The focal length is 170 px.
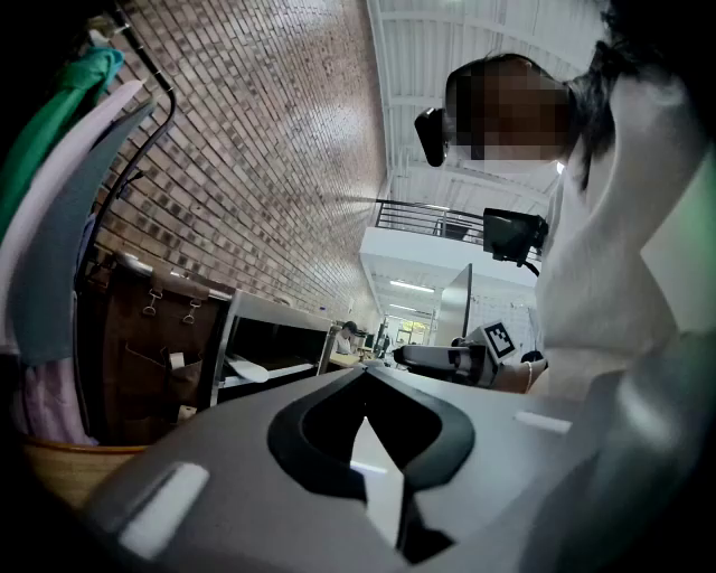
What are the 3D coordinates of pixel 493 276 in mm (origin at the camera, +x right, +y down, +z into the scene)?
(2389, -124, 2552)

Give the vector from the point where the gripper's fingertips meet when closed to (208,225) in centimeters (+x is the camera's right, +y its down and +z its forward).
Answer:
(-74.1, -33.7, 52.2)

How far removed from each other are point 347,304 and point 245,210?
2.544 m

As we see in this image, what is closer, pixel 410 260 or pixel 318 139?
pixel 318 139

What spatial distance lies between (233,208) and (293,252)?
64.4 cm

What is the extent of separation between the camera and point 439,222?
325.3 centimetres

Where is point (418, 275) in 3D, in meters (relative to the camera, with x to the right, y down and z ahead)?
(1.287, -0.176, 3.564)

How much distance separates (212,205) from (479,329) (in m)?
1.085

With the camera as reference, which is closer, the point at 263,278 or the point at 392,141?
the point at 263,278

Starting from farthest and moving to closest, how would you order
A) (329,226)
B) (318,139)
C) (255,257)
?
(329,226), (318,139), (255,257)

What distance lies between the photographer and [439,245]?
2912mm

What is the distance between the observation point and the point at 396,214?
368.8 cm

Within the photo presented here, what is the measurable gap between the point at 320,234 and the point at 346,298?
1.533m

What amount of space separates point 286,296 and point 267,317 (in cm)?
87.0

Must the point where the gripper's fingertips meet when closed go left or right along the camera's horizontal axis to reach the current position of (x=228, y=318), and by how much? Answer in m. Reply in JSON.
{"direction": "left", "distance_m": 0.384}

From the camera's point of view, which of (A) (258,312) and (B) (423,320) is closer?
(A) (258,312)

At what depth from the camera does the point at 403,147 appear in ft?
11.535

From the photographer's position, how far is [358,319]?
4.415m

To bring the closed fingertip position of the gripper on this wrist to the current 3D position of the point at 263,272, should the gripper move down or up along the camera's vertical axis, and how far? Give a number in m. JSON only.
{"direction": "up", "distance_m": 0.132}

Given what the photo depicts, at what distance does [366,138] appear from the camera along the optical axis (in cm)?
224.8

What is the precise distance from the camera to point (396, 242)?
10.162ft

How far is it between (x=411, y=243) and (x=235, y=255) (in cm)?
282.9

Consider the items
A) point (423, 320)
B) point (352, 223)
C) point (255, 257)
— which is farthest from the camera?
point (423, 320)

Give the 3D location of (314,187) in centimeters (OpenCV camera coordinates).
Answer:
(-41.6, -89.2, 140.8)

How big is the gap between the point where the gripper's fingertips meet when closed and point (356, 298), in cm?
362.9

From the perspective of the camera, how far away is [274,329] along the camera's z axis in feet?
3.833

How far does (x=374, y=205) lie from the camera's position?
11.708 feet
